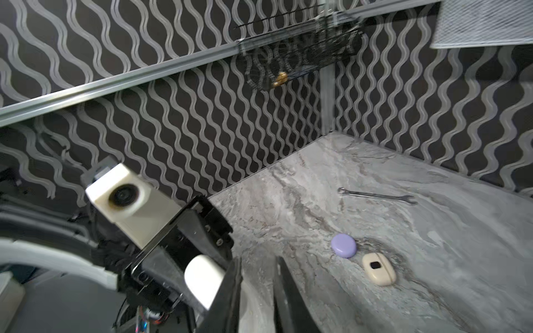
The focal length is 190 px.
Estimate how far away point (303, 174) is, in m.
0.63
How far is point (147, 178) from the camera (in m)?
0.58
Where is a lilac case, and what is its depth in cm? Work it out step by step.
Pixel: (343, 249)
Endpoints: (336, 254), (352, 237)
Apparent span = √((352 − 336)² + (254 − 237)²) = 23 px
Real span ≈ 4.9 cm
Depth = focal length × real span ÷ apparent span = 190 × 4.9 ÷ 23 = 40.5 cm
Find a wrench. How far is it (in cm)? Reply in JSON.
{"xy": [376, 195], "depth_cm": 49.6}
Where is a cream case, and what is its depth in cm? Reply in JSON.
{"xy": [378, 268], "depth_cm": 34.0}
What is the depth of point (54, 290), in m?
0.47
